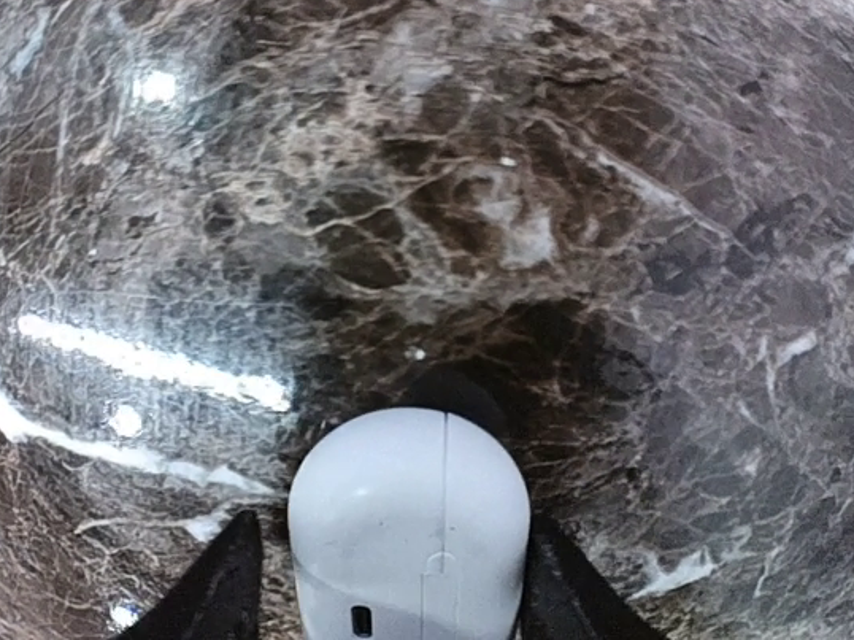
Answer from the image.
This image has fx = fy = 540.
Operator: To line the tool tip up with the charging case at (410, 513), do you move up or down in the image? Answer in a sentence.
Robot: Go up.
